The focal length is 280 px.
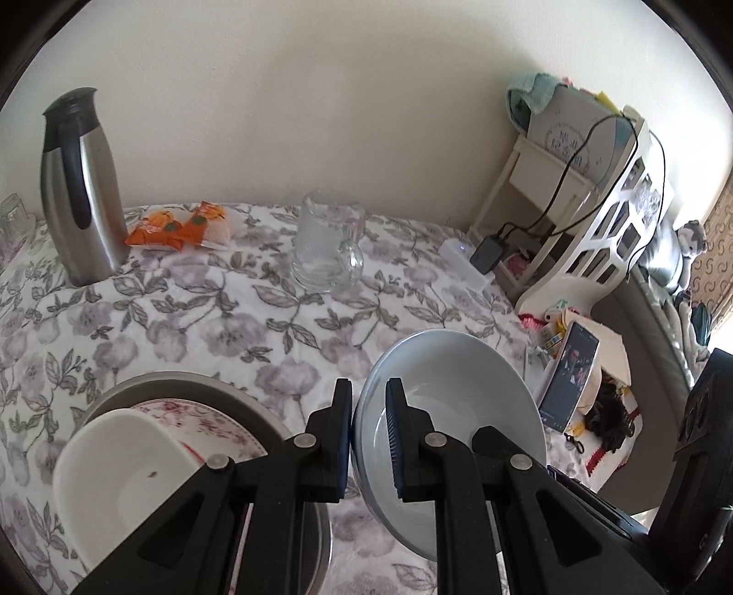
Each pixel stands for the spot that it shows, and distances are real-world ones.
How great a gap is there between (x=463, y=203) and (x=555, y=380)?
0.47 metres

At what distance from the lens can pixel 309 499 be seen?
6.7 cm

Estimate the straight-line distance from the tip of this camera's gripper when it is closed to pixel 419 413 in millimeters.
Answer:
40

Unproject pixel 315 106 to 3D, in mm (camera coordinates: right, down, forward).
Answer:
(-86, -359, 382)

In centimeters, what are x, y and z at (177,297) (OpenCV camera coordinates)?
(-23.6, -2.2, 29.8)

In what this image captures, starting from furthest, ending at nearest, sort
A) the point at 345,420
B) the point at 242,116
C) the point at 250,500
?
the point at 242,116, the point at 345,420, the point at 250,500

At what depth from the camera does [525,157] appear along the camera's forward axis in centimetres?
46.4

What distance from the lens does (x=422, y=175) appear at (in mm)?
539

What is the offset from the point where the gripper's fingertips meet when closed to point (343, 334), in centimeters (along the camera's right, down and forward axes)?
(-2.7, -1.1, 21.1)

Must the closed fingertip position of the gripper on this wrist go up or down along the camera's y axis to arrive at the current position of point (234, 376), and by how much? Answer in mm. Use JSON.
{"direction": "down", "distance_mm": 30}

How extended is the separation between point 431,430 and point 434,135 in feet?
1.86

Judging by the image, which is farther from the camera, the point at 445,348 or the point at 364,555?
the point at 364,555

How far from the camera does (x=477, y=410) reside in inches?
6.06

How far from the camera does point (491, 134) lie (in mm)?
481

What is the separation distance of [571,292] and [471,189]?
1.107ft

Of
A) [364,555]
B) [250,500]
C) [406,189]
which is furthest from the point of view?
[406,189]

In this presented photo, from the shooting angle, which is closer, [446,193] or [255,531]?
[255,531]

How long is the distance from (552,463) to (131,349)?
0.57m

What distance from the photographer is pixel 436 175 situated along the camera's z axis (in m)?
0.55

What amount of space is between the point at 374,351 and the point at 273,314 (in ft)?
0.43

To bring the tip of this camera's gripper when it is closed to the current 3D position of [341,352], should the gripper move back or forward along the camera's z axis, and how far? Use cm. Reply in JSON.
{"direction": "forward", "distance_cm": 19.5}

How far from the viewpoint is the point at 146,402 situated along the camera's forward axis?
0.568 feet

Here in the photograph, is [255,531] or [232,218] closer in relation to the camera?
[255,531]

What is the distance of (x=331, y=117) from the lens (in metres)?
0.41

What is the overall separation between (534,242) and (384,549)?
0.89 meters

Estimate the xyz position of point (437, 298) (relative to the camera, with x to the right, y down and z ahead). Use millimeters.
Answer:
(115, -26, 437)

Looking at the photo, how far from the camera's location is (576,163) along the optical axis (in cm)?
36.0
